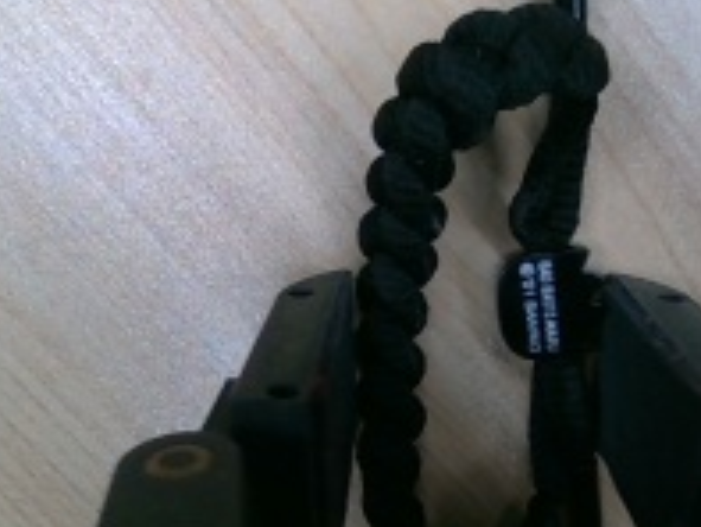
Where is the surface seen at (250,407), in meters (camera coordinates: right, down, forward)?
(-0.009, 0.013, 0.070)

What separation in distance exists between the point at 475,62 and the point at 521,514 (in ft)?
0.214

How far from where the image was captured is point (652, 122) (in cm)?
10.0

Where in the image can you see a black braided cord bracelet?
(410, 240)

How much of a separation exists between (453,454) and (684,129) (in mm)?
54

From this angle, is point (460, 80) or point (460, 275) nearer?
point (460, 80)

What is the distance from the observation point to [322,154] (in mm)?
106

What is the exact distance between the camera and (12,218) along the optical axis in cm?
11.3

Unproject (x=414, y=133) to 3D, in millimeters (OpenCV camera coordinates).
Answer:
(7, -13, 80)

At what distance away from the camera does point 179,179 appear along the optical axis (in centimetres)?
10.9

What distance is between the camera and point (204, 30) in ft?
0.347

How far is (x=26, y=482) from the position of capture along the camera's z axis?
0.388ft

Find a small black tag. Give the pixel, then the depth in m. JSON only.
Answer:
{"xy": [535, 308], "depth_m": 0.087}

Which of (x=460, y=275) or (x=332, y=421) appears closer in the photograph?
(x=332, y=421)

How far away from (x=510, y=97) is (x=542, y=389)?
3.6 centimetres

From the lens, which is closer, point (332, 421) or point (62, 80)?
point (332, 421)

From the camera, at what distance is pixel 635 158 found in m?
0.101

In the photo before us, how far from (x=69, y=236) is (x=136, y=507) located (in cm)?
5.8

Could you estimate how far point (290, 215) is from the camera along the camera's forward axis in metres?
0.108
